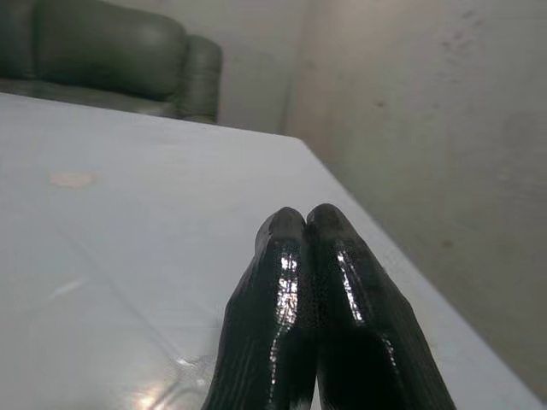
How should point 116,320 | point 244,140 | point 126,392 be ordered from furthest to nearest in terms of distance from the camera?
point 244,140
point 116,320
point 126,392

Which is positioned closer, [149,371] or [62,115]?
[149,371]

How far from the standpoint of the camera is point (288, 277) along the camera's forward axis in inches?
2.65

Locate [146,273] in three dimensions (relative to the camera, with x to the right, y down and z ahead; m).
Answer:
(-0.095, 0.054, 0.261)

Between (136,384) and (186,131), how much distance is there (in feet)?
2.082

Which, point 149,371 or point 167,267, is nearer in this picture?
point 149,371

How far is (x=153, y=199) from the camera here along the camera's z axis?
0.380 metres

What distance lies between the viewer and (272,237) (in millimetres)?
77

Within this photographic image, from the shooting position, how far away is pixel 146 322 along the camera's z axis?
0.218 metres

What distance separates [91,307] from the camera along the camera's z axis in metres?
0.220

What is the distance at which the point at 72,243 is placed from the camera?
27.5 cm

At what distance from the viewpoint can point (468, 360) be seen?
24.5 centimetres

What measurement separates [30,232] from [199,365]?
7.36 inches

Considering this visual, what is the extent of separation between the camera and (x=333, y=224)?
8.4cm

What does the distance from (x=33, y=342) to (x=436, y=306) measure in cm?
29.7

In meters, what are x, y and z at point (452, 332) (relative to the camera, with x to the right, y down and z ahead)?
(0.141, 0.103, 0.272)

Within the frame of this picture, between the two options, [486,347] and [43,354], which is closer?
[43,354]

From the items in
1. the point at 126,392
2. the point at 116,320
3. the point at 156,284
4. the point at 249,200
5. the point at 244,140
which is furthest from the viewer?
the point at 244,140

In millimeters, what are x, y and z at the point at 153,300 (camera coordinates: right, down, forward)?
(-82, 67, 237)

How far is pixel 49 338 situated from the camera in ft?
0.631

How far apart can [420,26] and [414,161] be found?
0.330 meters

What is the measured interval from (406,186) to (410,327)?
31.77 inches

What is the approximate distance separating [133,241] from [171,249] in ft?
0.109
